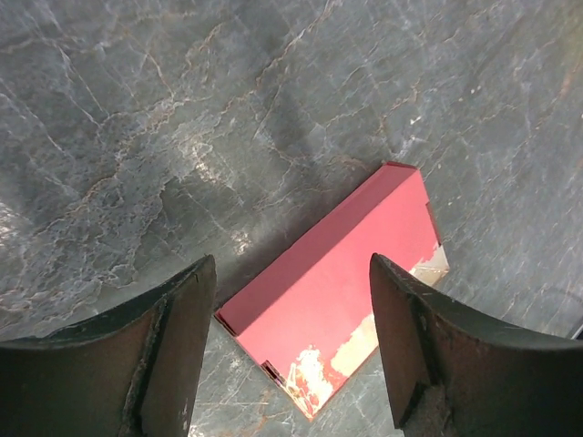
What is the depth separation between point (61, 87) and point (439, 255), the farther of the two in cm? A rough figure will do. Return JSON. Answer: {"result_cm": 10}
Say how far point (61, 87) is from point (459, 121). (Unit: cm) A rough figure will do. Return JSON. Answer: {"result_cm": 23}
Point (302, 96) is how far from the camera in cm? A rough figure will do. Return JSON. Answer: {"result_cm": 17}
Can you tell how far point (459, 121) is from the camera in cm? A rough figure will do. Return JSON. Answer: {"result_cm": 24}
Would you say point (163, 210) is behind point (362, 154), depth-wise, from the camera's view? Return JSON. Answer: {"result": false}
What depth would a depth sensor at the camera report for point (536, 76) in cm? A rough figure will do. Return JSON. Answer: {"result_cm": 28}
